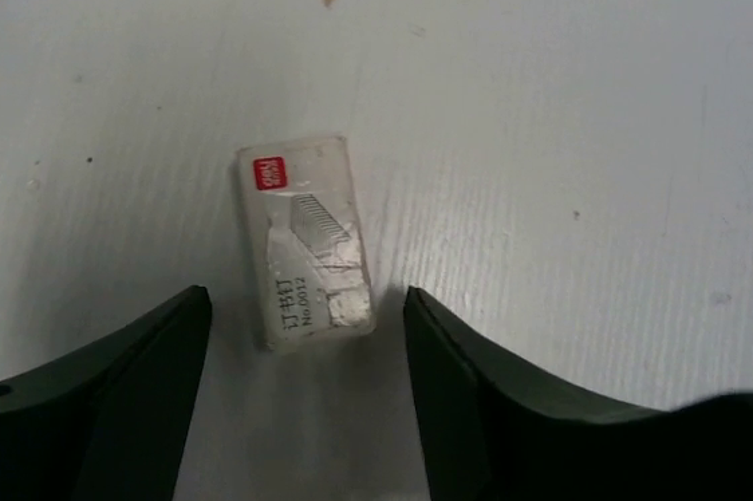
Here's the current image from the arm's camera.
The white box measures 29 millimetres across.
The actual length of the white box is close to 53 millimetres.
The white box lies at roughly 142 millimetres from the camera.
